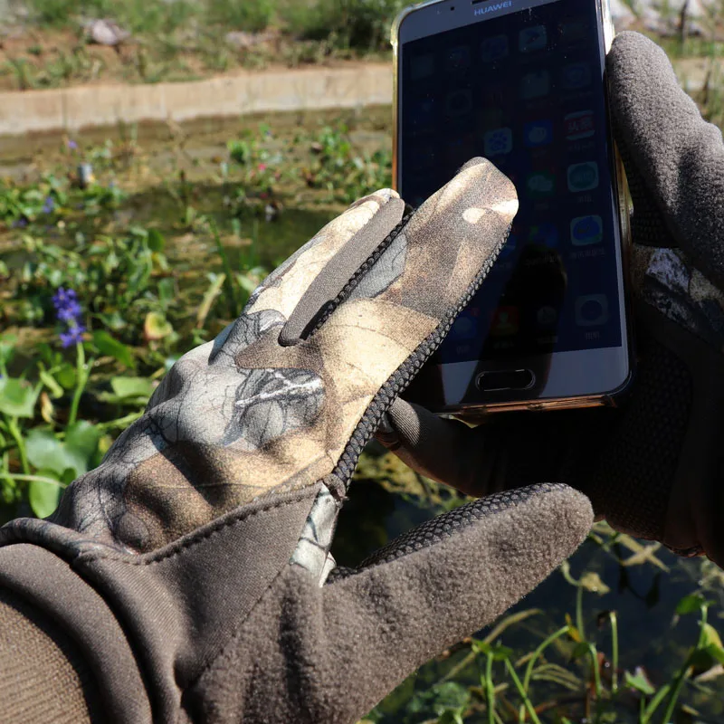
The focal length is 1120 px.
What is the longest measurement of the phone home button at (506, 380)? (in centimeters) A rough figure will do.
2 cm.
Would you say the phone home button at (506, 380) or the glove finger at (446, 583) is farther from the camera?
The phone home button.
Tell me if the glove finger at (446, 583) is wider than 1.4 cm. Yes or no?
Yes.
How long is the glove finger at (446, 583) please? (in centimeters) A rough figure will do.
8 cm.
